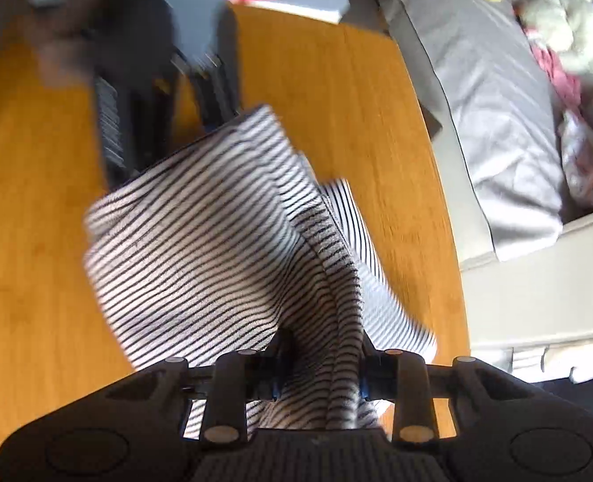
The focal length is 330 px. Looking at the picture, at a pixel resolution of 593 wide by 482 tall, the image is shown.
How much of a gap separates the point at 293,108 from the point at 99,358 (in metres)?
0.278

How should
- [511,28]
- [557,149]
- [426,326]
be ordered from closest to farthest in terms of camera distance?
[426,326] → [557,149] → [511,28]

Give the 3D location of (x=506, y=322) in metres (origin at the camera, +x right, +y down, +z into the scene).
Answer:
(0.492, 0.188, 0.648)

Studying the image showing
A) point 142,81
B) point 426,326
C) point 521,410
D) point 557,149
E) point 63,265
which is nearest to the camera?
point 521,410

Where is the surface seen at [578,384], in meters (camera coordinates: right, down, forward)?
(1.000, 0.501, 0.772)

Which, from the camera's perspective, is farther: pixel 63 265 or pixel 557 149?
pixel 557 149

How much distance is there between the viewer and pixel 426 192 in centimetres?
33.3

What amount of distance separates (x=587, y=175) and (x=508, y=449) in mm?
839

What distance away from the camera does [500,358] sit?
0.952 metres

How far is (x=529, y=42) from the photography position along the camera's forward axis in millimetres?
825

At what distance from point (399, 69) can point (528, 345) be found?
24.98 inches

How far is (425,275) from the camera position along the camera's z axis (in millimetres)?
301

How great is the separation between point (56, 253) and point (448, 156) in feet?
3.001

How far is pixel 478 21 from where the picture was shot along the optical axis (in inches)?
29.93

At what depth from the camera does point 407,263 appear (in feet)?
0.981

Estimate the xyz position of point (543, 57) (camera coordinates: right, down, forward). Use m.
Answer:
(0.851, -0.671, 0.785)

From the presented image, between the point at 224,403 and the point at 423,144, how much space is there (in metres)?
0.362

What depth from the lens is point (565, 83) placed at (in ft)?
2.516

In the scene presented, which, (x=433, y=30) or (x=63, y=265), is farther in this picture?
(x=433, y=30)

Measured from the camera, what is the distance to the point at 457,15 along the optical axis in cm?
77.4

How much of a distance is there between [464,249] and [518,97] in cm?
44.4

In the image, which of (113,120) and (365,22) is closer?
(113,120)

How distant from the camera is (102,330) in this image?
202 mm
